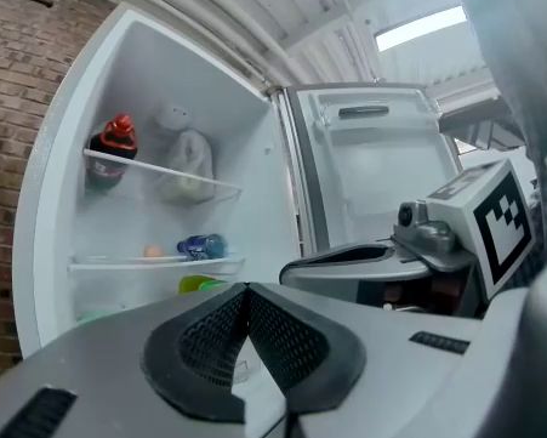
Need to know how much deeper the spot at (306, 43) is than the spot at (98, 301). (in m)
0.858
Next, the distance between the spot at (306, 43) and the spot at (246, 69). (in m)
0.628
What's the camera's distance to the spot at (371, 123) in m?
0.413
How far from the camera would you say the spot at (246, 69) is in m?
1.272
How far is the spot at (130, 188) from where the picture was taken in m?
0.484
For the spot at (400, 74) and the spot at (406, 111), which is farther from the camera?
spot at (400, 74)
